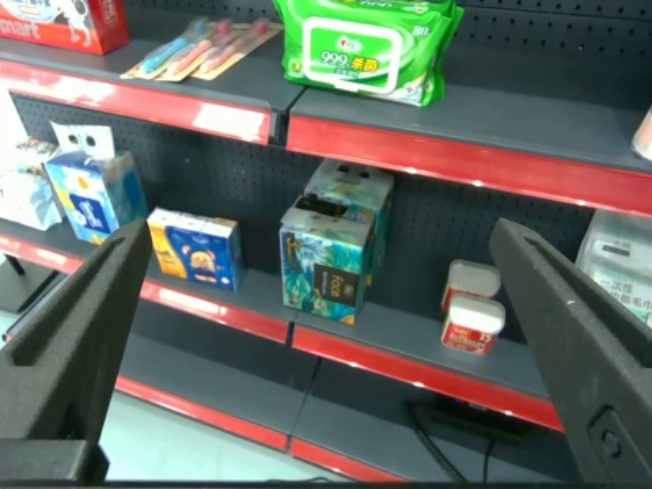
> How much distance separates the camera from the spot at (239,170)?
94.8 cm
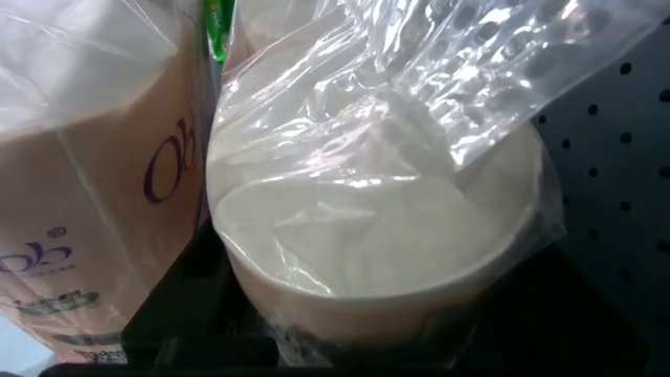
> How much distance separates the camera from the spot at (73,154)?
7.6 cm
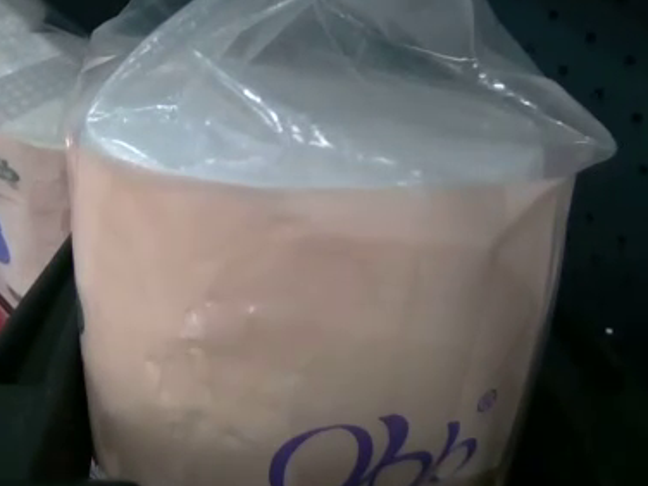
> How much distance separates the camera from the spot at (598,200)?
40.3 cm
